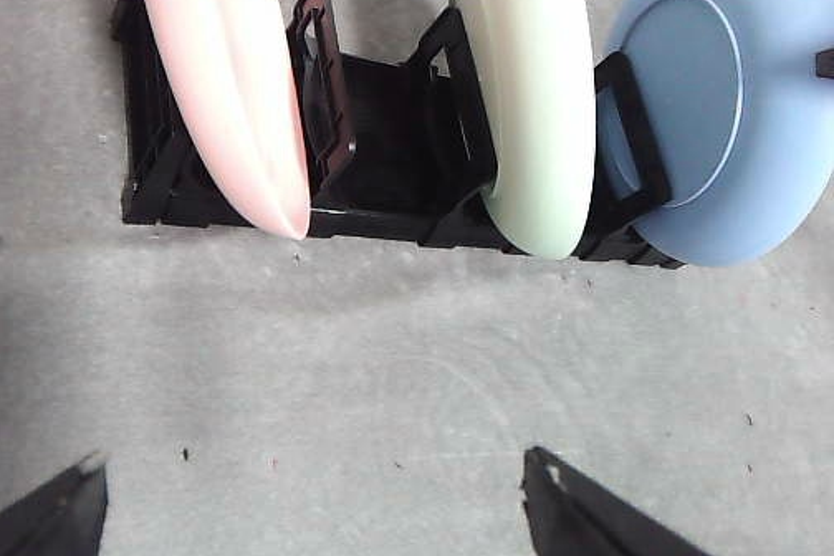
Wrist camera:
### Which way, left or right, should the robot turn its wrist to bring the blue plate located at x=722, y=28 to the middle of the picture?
right

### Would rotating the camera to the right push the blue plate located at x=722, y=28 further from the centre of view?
no

